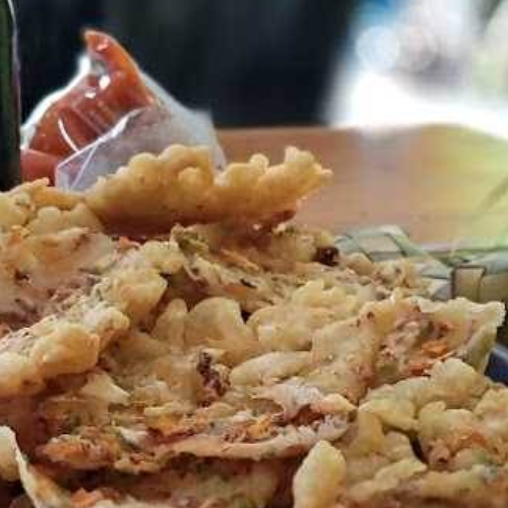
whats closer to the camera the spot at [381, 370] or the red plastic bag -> spot at [381, 370]
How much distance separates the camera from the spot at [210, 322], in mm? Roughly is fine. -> 535
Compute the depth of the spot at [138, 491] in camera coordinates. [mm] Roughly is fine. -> 479
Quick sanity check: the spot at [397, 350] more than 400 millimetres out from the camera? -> yes
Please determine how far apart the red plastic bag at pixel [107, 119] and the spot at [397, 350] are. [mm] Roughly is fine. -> 276
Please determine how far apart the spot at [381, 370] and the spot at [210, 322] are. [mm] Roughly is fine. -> 50
